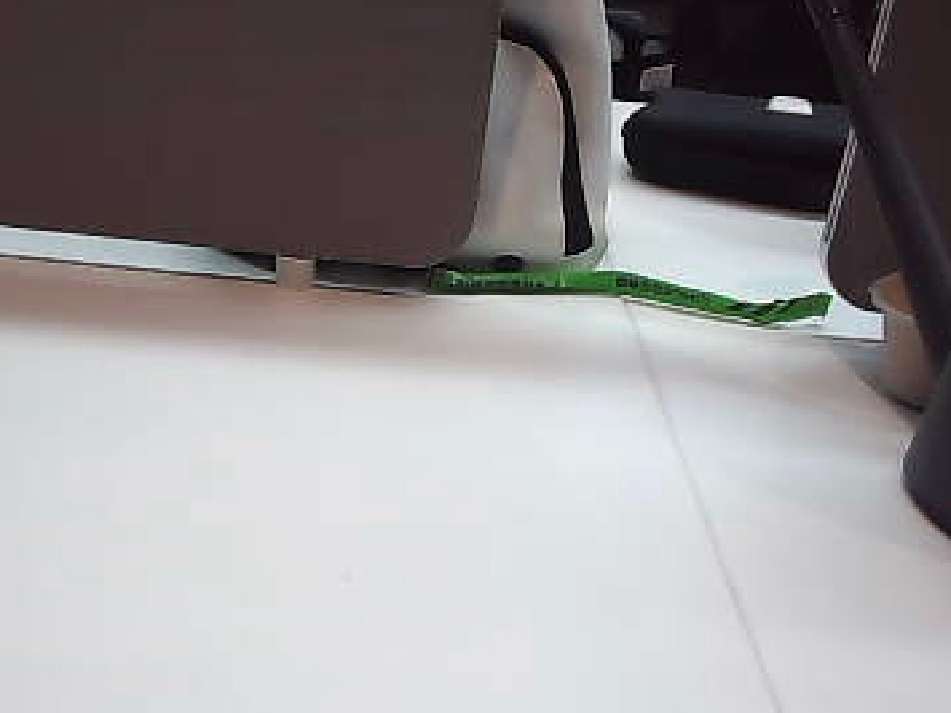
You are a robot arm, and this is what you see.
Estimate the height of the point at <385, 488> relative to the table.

0.0 in.

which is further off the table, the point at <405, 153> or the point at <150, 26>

The point at <150, 26>.

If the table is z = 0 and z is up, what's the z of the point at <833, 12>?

7.1 in.

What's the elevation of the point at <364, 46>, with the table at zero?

5.5 in.

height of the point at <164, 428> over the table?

0.0 in.

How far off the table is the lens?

9.4 in.

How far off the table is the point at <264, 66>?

4.9 in.

